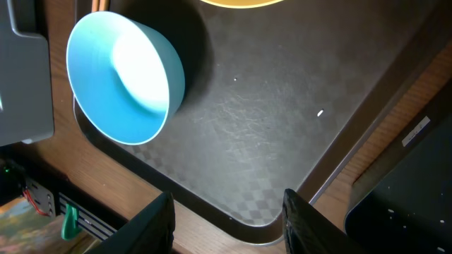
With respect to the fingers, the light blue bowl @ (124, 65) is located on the left.
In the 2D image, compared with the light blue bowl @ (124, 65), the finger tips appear lower.
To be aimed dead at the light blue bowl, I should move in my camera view up.
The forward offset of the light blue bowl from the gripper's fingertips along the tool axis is 18.4 cm.
